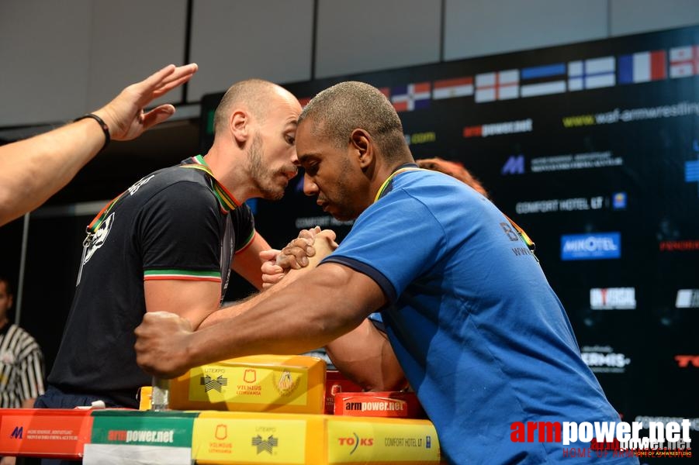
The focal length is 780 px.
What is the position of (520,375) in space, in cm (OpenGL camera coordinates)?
(28, -24, -129)

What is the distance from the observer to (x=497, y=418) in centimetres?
129

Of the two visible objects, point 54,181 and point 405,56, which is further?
point 405,56

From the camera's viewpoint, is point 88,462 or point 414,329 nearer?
point 88,462

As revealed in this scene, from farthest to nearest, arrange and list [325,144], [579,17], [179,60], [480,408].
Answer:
[179,60]
[579,17]
[325,144]
[480,408]

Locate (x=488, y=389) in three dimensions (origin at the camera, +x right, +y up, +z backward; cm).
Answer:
(23, -26, -130)

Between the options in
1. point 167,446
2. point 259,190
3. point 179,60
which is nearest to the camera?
point 167,446

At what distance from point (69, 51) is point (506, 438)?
553 centimetres

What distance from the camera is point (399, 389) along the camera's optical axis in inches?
64.7

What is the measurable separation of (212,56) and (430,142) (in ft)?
6.65

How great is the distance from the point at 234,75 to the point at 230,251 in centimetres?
339

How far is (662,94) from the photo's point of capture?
364cm

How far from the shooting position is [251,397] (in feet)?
4.28

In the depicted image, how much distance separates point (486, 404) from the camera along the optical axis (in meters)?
1.30

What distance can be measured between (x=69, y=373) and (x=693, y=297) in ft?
8.75

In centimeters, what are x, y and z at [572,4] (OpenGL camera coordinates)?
(124, 126, -432)

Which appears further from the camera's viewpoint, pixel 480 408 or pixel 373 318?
pixel 373 318

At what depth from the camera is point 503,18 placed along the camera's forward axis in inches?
177

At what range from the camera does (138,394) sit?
1.69 metres

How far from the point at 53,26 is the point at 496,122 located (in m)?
3.78

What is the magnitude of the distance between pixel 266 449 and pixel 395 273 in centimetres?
35

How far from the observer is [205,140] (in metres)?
4.78

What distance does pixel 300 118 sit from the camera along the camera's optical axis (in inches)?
66.5
